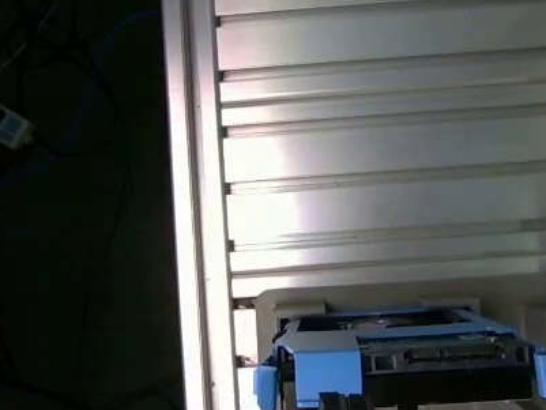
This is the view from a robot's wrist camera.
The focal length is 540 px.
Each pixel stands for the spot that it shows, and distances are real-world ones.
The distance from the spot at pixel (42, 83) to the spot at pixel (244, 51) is 1.04 metres.
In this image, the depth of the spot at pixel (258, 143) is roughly 0.38 metres.
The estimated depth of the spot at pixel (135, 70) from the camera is 1.26 metres.
